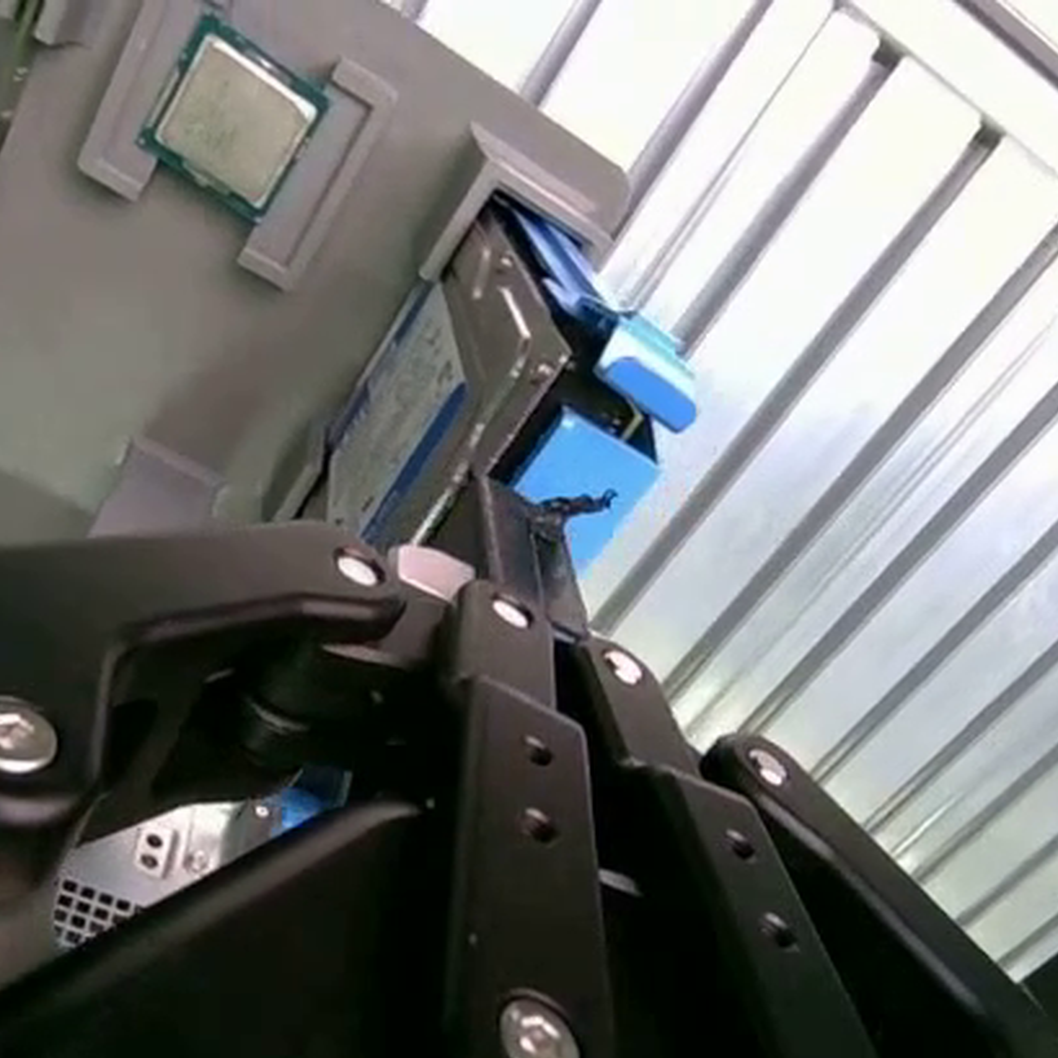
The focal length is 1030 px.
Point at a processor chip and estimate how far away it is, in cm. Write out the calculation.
Location: (234, 122)
Opposite edges: (173, 83), (296, 155)
Apparent size = sqrt((296 - 173)^2 + (155 - 83)^2) = 143 px
Real size: about 3.5 cm
Distance = focal length * real size / apparent size = 1030 * 3.5 / 143 = 25.2 cm
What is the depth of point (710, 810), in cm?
9.9
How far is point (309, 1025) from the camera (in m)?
0.067
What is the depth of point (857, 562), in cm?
36.2
